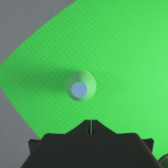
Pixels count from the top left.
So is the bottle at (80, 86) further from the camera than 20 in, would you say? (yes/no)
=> No
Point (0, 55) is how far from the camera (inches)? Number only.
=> 41.1
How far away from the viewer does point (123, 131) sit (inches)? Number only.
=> 17.2
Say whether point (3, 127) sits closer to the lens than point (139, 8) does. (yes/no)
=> No
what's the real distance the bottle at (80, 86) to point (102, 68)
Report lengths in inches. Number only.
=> 6.9
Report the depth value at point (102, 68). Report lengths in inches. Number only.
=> 16.4
